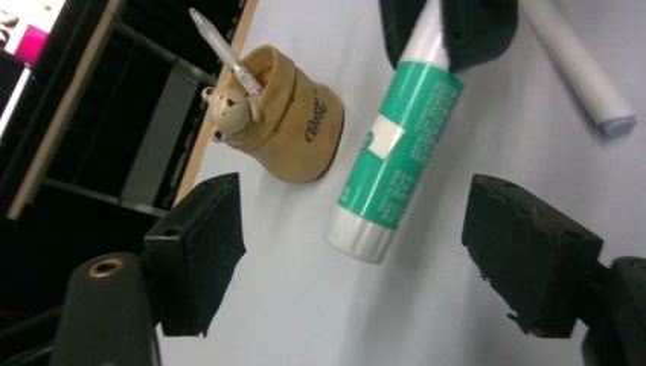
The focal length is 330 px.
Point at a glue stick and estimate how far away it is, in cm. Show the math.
Location: (424, 89)
Endpoints: (348, 255), (443, 46)
Span in pixels = √((443 − 348)² + (255 − 46)²) = 230 px
Physical span ≈ 7.7 cm
Distance from the camera = focal length × physical span ÷ span in pixels = 330 × 7.7 ÷ 230 = 11.0 cm
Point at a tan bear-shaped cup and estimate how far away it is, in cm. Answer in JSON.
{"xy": [288, 134], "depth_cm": 23.1}
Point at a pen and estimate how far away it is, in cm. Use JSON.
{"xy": [212, 35], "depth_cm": 24.9}
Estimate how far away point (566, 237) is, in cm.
6.3
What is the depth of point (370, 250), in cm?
11.6
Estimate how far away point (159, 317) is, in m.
0.072
